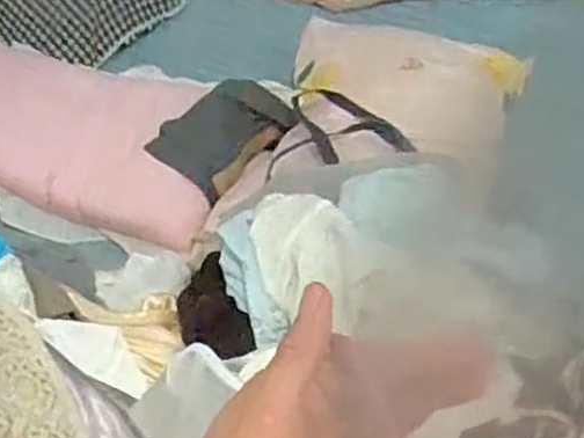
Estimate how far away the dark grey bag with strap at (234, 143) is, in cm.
128.8
